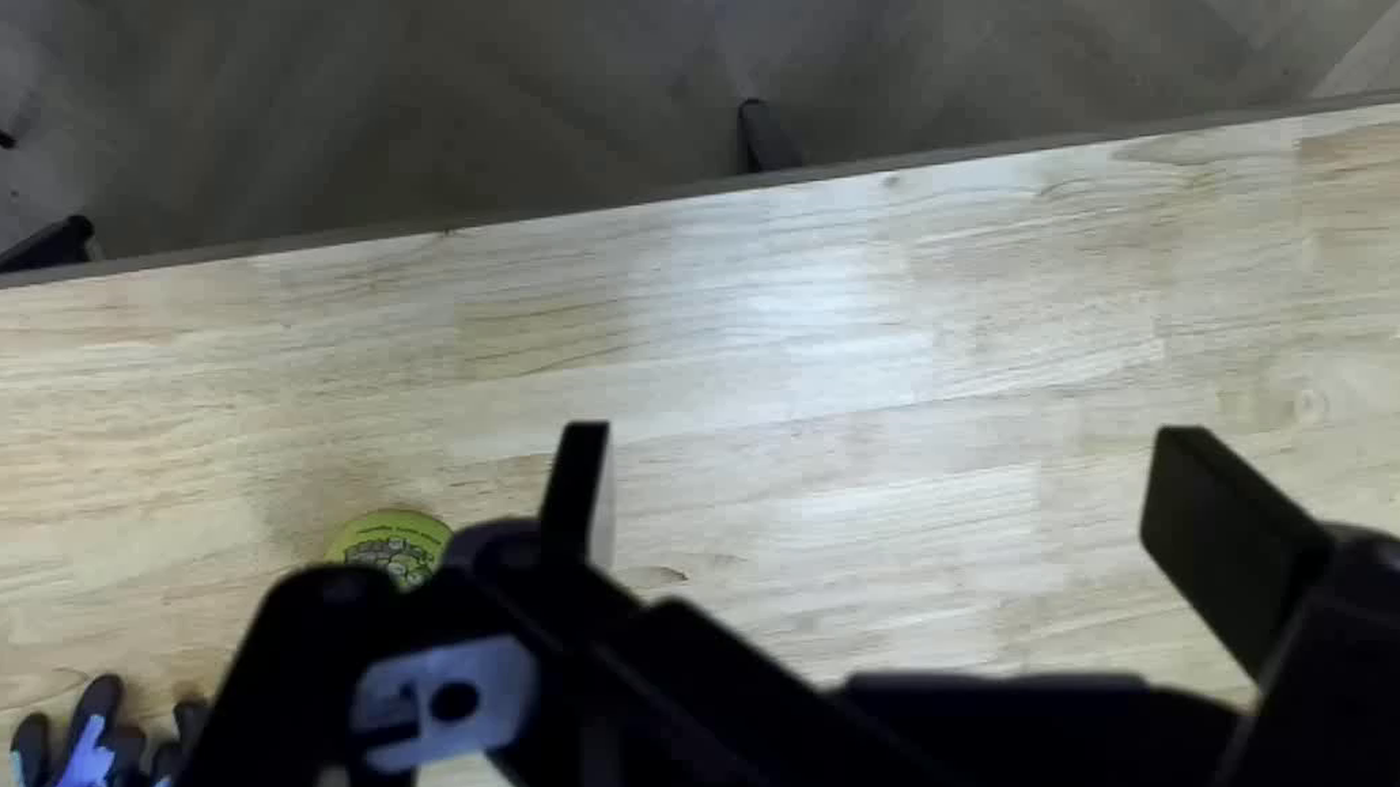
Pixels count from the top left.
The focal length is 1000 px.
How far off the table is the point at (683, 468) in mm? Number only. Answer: 0
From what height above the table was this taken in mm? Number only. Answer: 498
